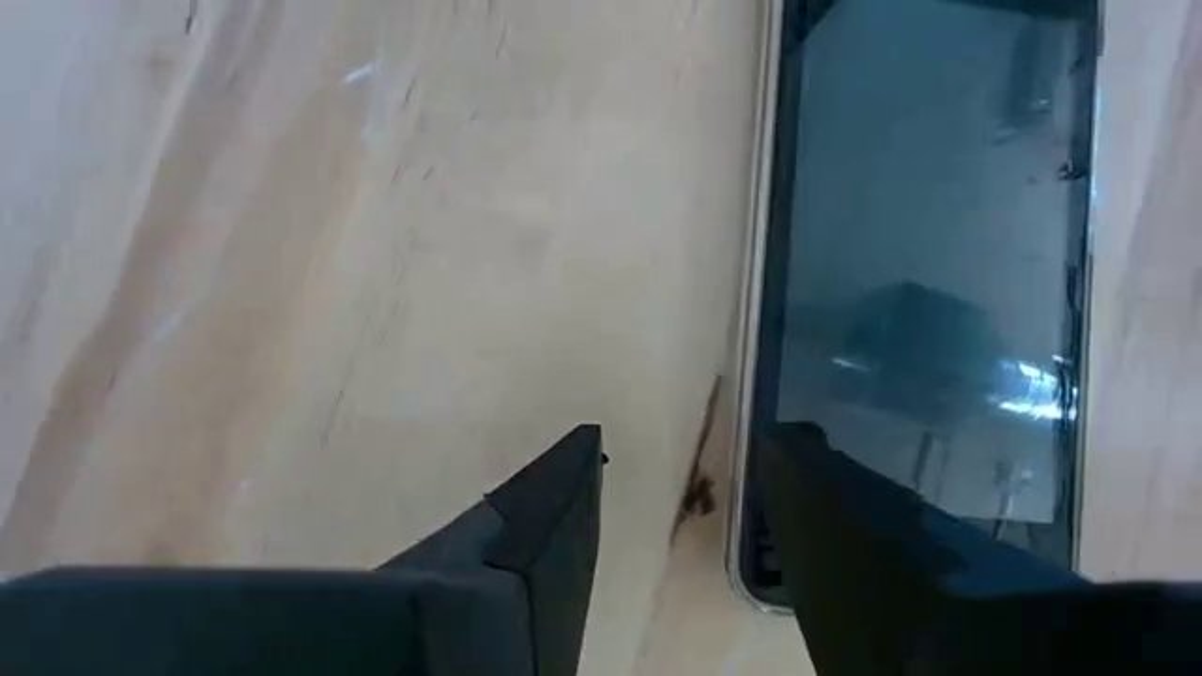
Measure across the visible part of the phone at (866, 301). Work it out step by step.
Real size ~ 8.5 cm
Opposite edges: (742, 295), (1086, 313)
Size in pixels = sqrt((1086 - 742)**2 + (313 - 295)**2) = 344 px
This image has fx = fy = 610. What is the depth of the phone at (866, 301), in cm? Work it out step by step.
Distance = focal length * real size / size in pixels = 610 * 8.5 / 344 = 15.1 cm
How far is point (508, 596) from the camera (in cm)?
6.2
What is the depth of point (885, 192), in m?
0.140
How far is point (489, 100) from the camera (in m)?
0.149
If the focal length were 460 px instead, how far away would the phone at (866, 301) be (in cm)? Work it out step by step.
Distance = focal length * real size / size in pixels = 460 * 8.5 / 344 = 11.4 cm
